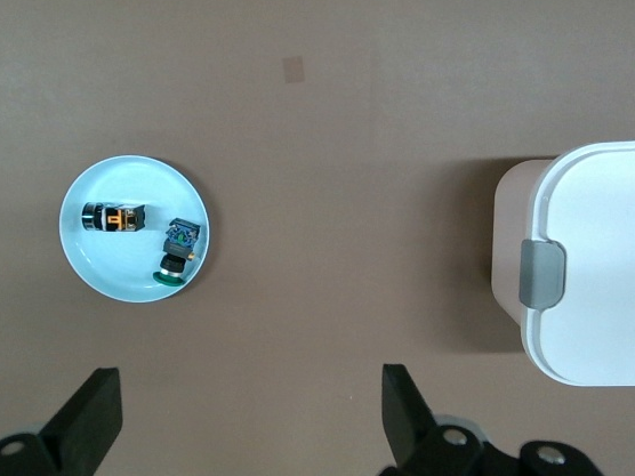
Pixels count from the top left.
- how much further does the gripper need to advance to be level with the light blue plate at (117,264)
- Around 397 millimetres forward.
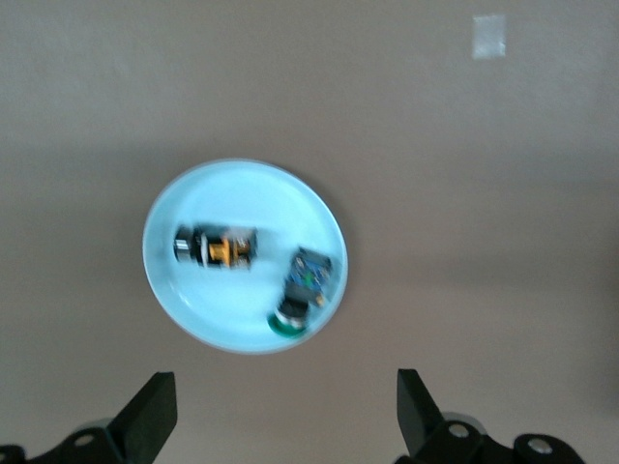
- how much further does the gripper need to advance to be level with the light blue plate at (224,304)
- Around 204 millimetres forward.
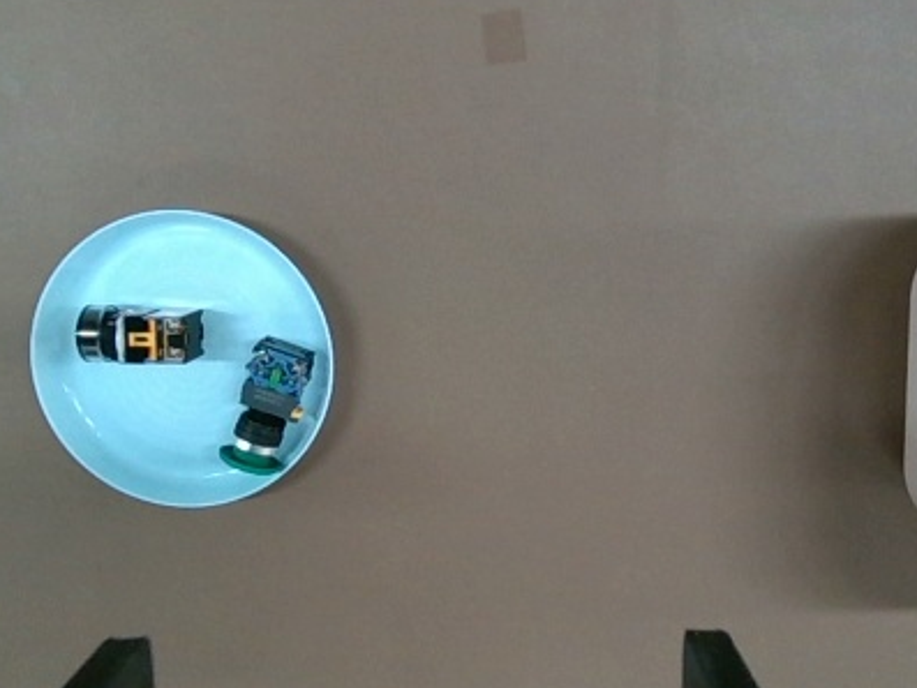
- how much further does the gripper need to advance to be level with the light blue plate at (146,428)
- Around 397 millimetres forward.
